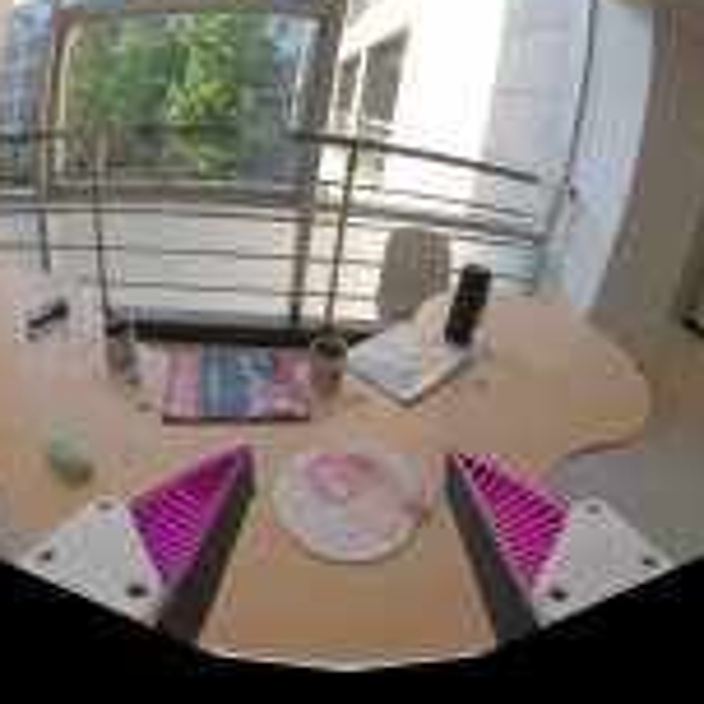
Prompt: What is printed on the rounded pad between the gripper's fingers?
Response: It has a pink cartoon character with a face on a pale background.

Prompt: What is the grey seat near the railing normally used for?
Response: Sitting on

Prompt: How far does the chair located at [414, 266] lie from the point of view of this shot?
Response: 1.75 m

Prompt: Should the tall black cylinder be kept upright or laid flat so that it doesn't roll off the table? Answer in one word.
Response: Upright

